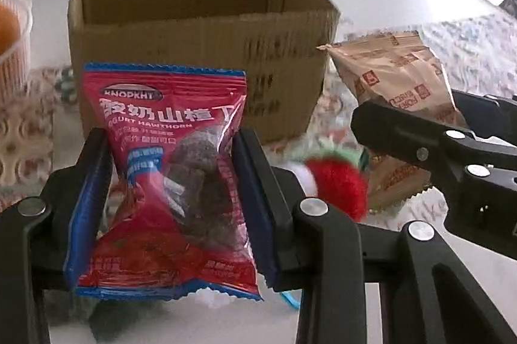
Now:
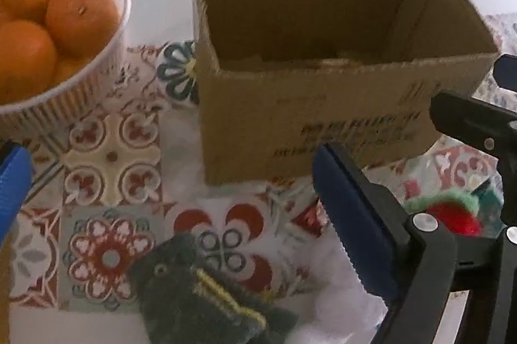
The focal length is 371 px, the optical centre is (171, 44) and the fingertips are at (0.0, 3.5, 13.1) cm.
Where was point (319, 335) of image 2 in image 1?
[205, 288]
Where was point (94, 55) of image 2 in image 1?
out of view
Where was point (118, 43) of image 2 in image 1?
[20, 57]
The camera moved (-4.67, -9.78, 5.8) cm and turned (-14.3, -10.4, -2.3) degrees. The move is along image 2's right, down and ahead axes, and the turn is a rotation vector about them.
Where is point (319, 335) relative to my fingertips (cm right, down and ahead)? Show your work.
Match in image 1: (205, 288)
Lens distortion: too large to triangulate
Depth ≈ 18.7 cm
Right of the camera ≈ 10.5 cm
Down from the camera ≈ 20.8 cm
From the fingertips = (right, down, depth) - fingertips = (10.5, 20.8, 18.7) - (0.0, 3.5, 13.1) = (10.5, 17.3, 5.6) cm
Would closing now pinch that exact spot? no
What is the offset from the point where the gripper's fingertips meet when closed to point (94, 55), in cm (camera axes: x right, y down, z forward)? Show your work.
Match in image 1: out of view, so can't triangulate
Depth ≈ 33.5 cm
Right of the camera = (x - centre x) · depth / focal length = (94 - 171) · 33.5 / 371 = -7.0 cm
Down from the camera = (y - centre y) · depth / focal length = (55 - 44) · 33.5 / 371 = 1.0 cm
From the fingertips = (right, down, depth) - fingertips = (-7.0, 1.0, 33.5) - (0.0, 3.5, 13.1) = (-7.0, -2.5, 20.4) cm
Would closing now pinch that exact spot? no
